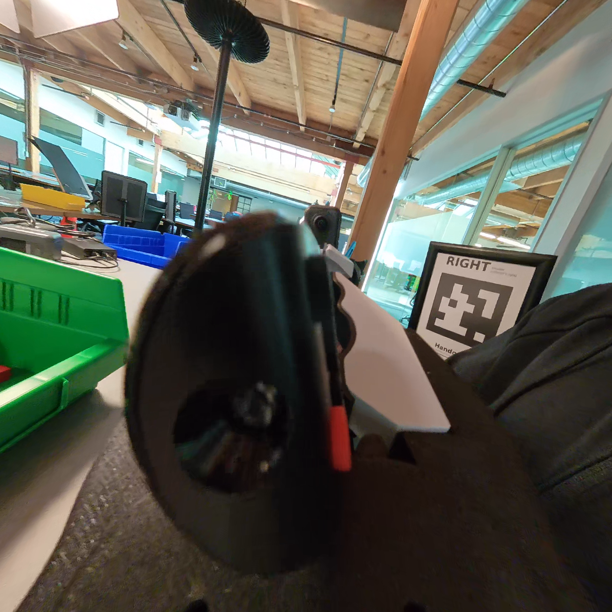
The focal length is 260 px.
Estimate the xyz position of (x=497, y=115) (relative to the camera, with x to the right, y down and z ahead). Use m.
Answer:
(2.045, -2.034, 2.747)

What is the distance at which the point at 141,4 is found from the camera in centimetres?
339.2

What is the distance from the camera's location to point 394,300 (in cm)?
494.9

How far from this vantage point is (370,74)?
3.573 meters

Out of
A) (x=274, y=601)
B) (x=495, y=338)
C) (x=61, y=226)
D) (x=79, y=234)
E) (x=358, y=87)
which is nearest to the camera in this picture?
(x=274, y=601)

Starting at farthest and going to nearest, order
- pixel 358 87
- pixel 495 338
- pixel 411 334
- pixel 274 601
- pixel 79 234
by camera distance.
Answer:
pixel 358 87 → pixel 79 234 → pixel 495 338 → pixel 411 334 → pixel 274 601

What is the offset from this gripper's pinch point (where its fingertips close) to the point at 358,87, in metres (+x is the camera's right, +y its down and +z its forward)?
(0.794, -3.308, 3.760)

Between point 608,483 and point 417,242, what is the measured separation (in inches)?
185.44

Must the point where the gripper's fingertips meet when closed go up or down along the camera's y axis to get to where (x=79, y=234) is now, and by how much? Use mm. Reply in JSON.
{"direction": "up", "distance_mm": 150}

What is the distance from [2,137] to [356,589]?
19.600 ft

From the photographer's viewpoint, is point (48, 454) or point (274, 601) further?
point (48, 454)

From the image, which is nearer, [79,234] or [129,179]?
[79,234]

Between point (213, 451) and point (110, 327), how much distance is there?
0.772 feet

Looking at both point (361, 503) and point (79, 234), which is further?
point (79, 234)

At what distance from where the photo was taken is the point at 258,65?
395.7 centimetres

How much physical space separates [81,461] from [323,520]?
0.209 m

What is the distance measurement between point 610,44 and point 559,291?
1655 millimetres

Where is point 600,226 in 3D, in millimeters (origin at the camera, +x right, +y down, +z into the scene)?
(1856, -504, 1619)

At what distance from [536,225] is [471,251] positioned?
376.0cm

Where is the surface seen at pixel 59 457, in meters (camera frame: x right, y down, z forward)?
(-0.163, 0.101, 0.170)

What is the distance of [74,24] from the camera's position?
1.461 feet

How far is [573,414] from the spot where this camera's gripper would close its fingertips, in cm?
24.5

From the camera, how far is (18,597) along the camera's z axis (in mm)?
112

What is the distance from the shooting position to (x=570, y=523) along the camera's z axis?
0.540 feet

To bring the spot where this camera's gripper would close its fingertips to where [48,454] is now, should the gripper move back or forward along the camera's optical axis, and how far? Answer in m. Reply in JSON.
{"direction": "forward", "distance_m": 0.018}

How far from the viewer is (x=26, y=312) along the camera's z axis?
221 mm

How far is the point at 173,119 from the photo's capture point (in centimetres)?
487.1
